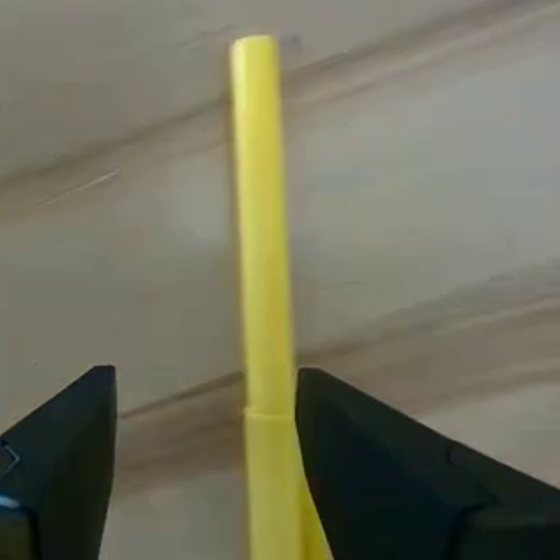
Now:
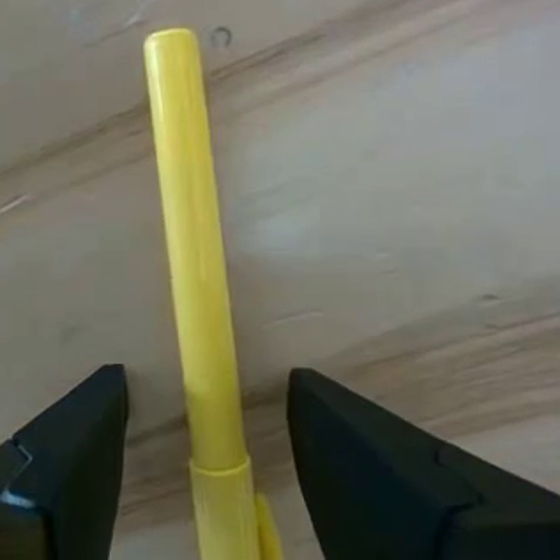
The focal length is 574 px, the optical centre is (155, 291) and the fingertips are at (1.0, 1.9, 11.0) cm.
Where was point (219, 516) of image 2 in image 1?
[269, 459]
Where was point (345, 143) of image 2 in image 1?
[387, 142]
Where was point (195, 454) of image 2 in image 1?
[250, 402]
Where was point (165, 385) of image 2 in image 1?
[222, 346]
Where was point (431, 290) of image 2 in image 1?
[452, 271]
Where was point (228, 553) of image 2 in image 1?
[274, 495]
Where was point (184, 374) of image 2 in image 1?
[245, 333]
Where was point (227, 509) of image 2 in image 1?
[276, 452]
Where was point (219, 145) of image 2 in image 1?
[288, 135]
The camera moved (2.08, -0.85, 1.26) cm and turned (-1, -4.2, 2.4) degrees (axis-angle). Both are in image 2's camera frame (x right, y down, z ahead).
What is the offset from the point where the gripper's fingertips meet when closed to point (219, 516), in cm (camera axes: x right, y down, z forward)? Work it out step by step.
In image 1: (269, 459)
Lens distortion: small
Corrected for the turn = (269, 459) rotated by (1, 4.2, -2.4) degrees = (320, 445)
Parallax in x = 320 − 219 = 101 px
Pixels from centre = 320 − 155 = 165 px
Depth = (focal length × move right − pixels from centre × move ahead) ÷ parallax = (574 × 2.08 − 165 × 1.26) ÷ 101 = (1193.92 − 207.9) ÷ 101 = 986.02 ÷ 101 = 9.8 cm
Right of the camera = (x − centre x) × depth ÷ focal length = (219 − 155) × 9.8 ÷ 574 = 1.1 cm
Down from the camera = (y − centre y) × depth ÷ focal length = (516 − 291) × 9.8 ÷ 574 = 3.8 cm
Offset = (right, down, depth) − fingertips = (1.1, 3.8, 9.8) − (1.0, 1.9, 11.0) = (0.1, 1.9, -1.2) cm
Between the fingers? maybe
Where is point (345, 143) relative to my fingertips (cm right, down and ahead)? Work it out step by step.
In image 1: (387, 142)
Lens distortion: small
Corrected for the turn = (387, 142) rotated by (1, 4.2, -2.4) degrees = (432, 115)
Parallax in x = 432 − 345 = 87 px
Pixels from centre = 432 − 155 = 277 px
Depth = (focal length × move right − pixels from centre × move ahead) ÷ parallax = (574 × 2.08 − 277 × 1.26) ÷ 87 = (1193.92 − 349.02) ÷ 87 = 844.9 ÷ 87 = 9.7 cm
Right of the camera = (x − centre x) × depth ÷ focal length = (345 − 155) × 9.7 ÷ 574 = 3.2 cm
Down from the camera = (y − centre y) × depth ÷ focal length = (143 − 291) × 9.7 ÷ 574 = -2.5 cm
Offset = (right, down, depth) − fingertips = (3.2, -2.5, 9.7) − (1.0, 1.9, 11.0) = (2.2, -4.4, -1.3) cm
Between the fingers? no
